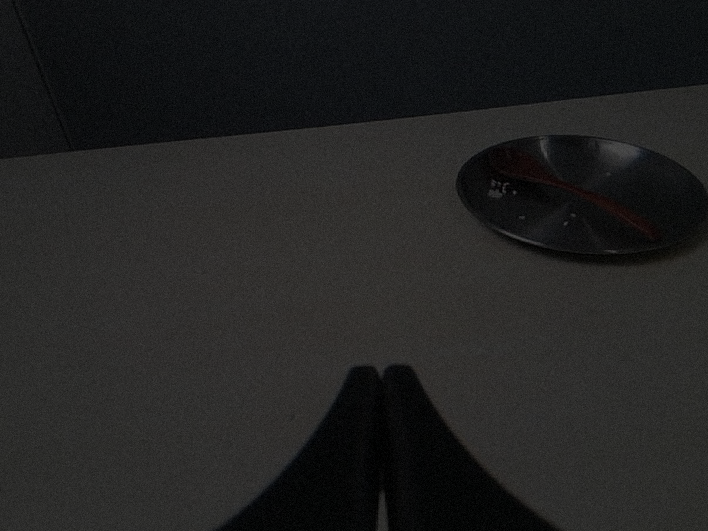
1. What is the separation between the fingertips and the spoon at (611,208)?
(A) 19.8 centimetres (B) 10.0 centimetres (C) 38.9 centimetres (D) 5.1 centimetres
C
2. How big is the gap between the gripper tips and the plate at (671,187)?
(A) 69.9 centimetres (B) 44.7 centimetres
B
